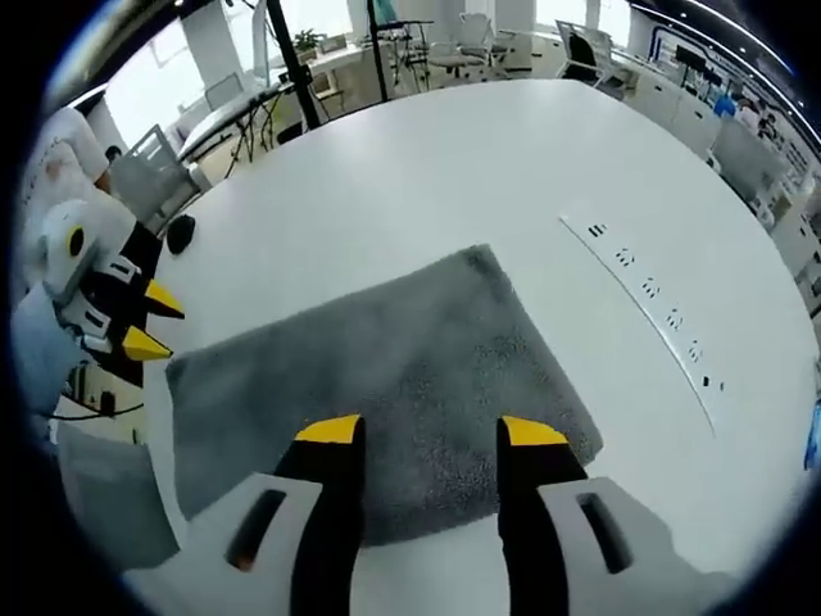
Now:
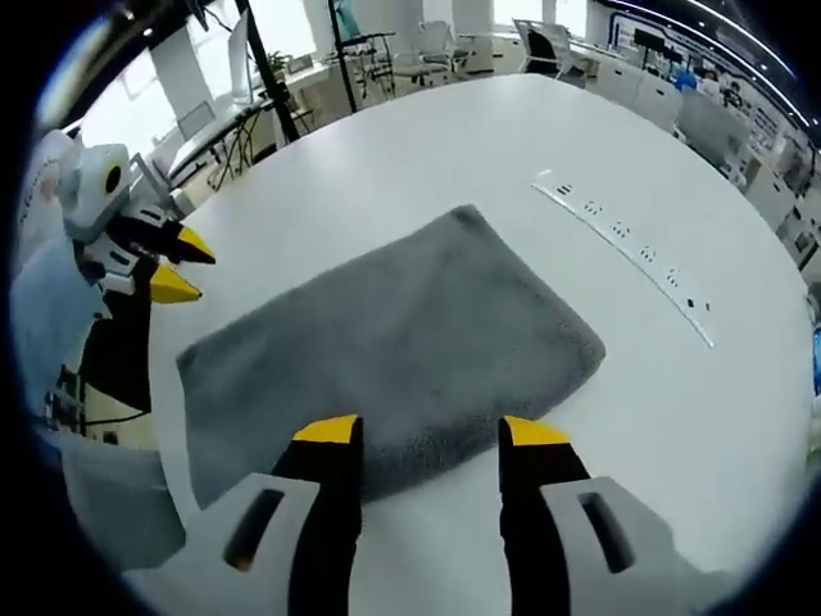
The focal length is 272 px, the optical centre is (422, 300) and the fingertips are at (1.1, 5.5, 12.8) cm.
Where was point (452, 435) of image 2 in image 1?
[451, 490]
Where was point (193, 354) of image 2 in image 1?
[181, 367]
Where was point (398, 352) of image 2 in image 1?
[394, 403]
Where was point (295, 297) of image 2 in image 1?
[277, 332]
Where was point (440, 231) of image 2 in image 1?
[447, 273]
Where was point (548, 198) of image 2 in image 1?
[577, 238]
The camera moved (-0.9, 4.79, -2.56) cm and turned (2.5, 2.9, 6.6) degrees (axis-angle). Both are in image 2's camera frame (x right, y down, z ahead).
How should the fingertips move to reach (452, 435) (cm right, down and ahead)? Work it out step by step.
Match in image 1: (451, 490)
Lens distortion: too large to triangulate
Depth by eye ≈ 15.1 cm
Right of the camera ≈ 1.8 cm
Down from the camera ≈ 8.2 cm
From the fingertips = (right, down, depth) - fingertips = (1.8, 8.2, 15.1) - (1.1, 5.5, 12.8) = (0.7, 2.7, 2.3) cm
Between the fingers? no
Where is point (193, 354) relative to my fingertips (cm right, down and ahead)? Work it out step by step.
Match in image 1: (181, 367)
Lens distortion: too large to triangulate
Depth by eye ≈ 20.3 cm
Right of the camera ≈ -23.8 cm
Down from the camera ≈ 5.6 cm
From the fingertips = (right, down, depth) - fingertips = (-23.8, 5.6, 20.3) - (1.1, 5.5, 12.8) = (-24.9, 0.1, 7.5) cm
Between the fingers? no
